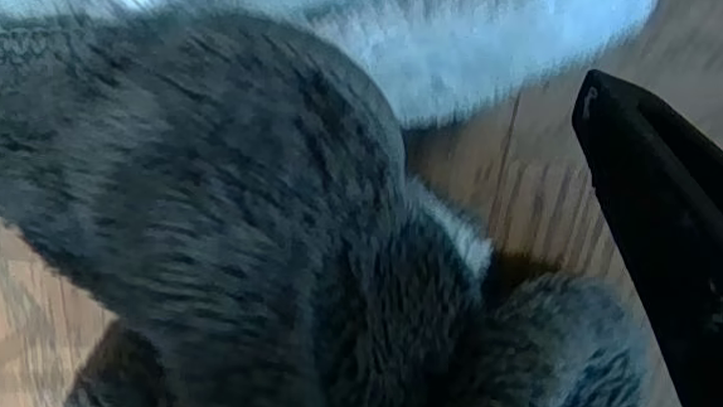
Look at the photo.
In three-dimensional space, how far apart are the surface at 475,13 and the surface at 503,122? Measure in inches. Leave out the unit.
1.9

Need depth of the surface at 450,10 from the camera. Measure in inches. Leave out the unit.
4.1

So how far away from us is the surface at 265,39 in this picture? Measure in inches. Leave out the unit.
3.8

